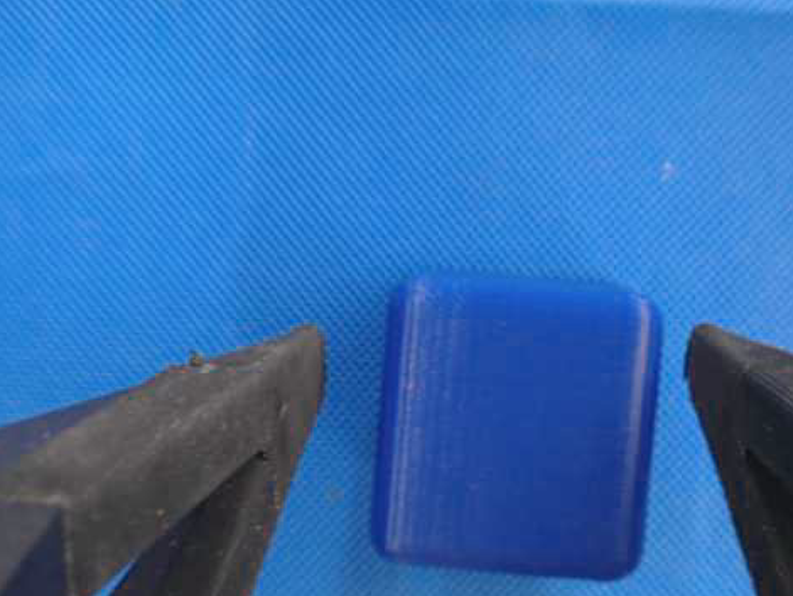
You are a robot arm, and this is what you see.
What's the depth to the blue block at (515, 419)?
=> The depth is 13.6 centimeters.
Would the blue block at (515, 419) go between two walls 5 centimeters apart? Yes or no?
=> yes
